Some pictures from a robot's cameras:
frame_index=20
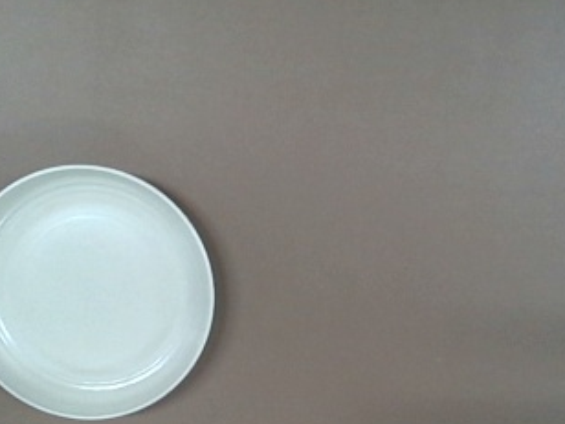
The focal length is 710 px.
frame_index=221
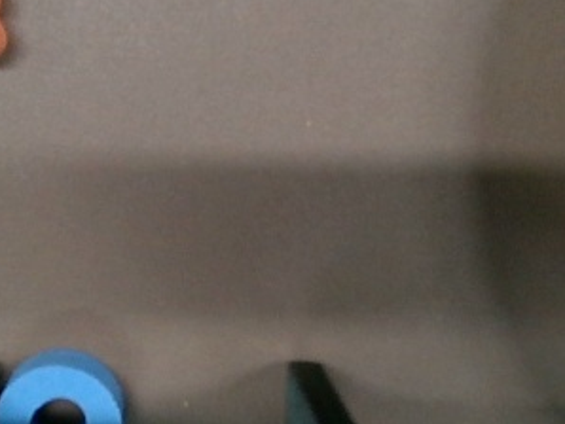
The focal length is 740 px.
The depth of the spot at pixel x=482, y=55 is 14.6 centimetres.
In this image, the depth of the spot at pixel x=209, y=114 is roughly 14.2 centimetres.
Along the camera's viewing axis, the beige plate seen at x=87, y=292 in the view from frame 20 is 55.5 centimetres out.
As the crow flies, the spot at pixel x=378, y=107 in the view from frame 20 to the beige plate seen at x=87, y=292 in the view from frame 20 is 26.8 centimetres.
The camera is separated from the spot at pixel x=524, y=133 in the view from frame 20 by 55.0 centimetres.
